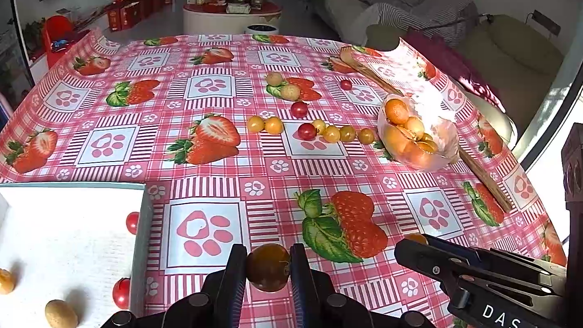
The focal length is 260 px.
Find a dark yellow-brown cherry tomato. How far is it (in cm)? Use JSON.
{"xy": [268, 268], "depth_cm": 11.3}
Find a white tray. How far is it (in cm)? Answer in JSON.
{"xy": [60, 205], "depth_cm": 19.4}
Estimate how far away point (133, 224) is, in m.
0.189
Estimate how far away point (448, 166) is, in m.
0.316
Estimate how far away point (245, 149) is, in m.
0.282
